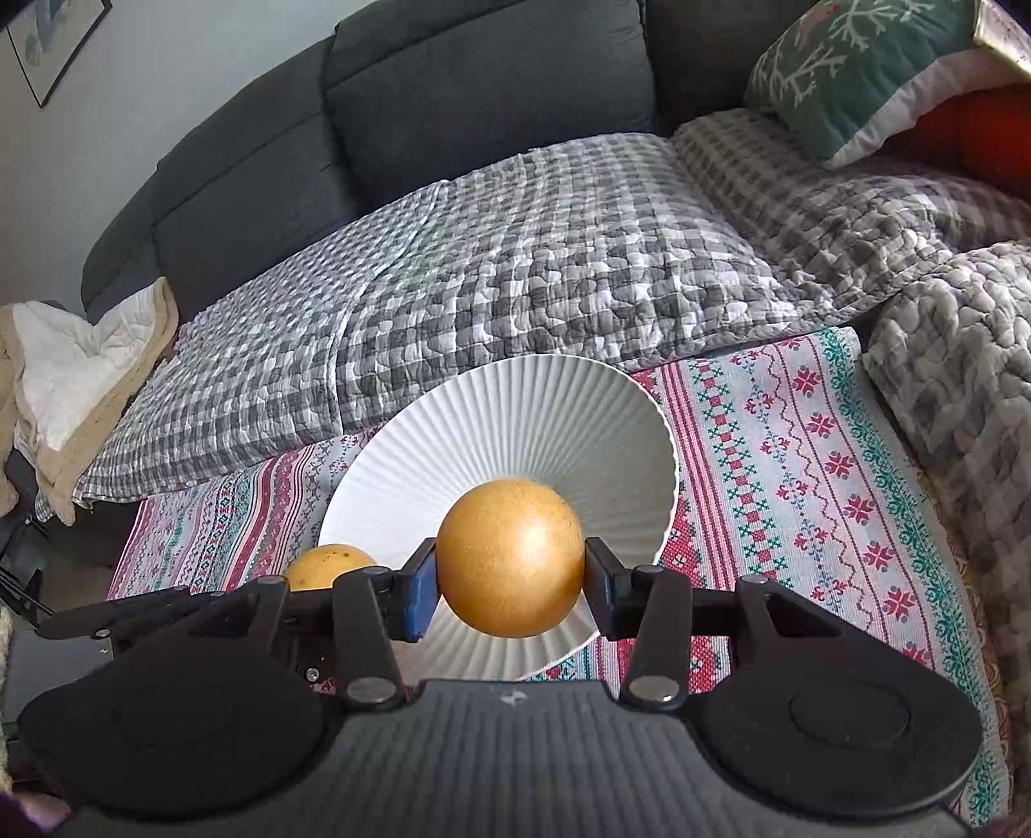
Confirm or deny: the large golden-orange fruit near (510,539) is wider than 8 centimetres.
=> nope
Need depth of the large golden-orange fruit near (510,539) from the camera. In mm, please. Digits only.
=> 119
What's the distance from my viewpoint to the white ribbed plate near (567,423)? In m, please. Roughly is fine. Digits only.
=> 0.28
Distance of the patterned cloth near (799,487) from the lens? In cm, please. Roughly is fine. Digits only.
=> 21
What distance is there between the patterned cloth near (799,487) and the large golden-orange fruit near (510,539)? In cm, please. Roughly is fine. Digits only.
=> 17
